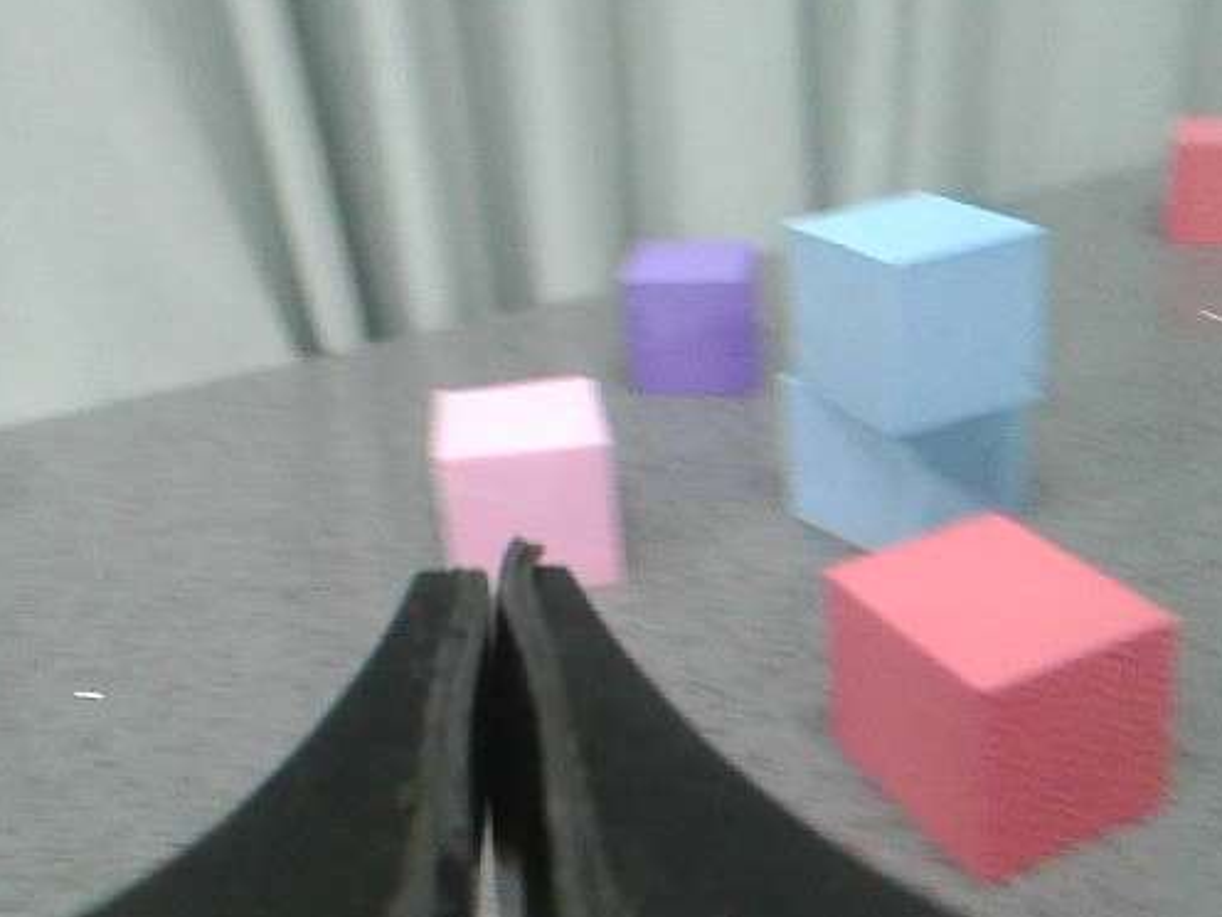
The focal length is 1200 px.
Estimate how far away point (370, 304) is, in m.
0.75
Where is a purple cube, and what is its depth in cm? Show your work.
Position in the image: (693, 329)
Edges: (691, 242), (691, 393)
Apparent size = 393 − 242 = 151 px
Real size ≈ 7.7 cm
Distance = focal length × real size / apparent size = 1200 × 7.7 / 151 = 61.2 cm
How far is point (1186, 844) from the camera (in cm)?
31.2
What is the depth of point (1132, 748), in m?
0.31
